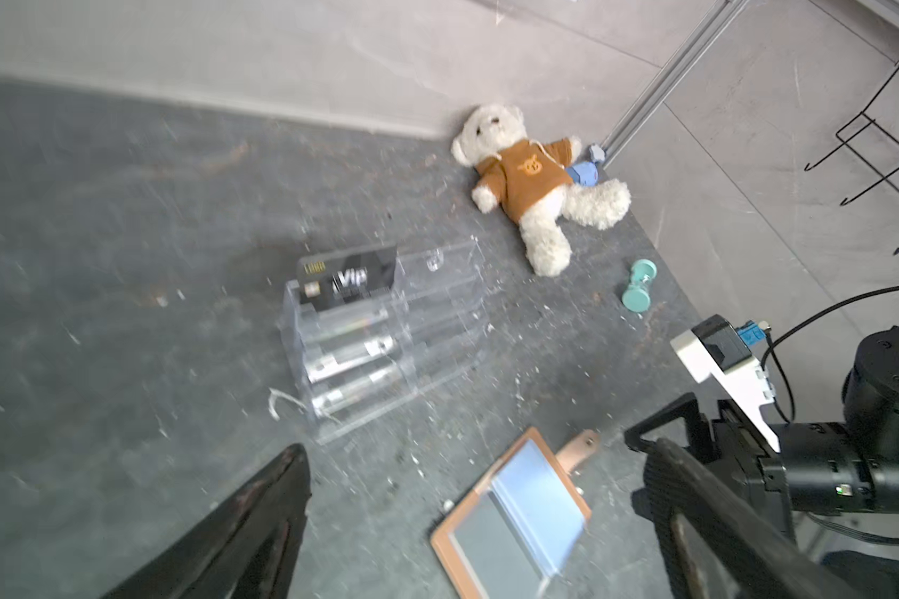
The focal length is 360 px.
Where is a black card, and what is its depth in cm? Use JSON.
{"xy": [341, 277], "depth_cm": 31.4}
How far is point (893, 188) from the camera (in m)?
0.545
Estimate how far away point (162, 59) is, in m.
0.438
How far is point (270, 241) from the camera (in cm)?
40.8
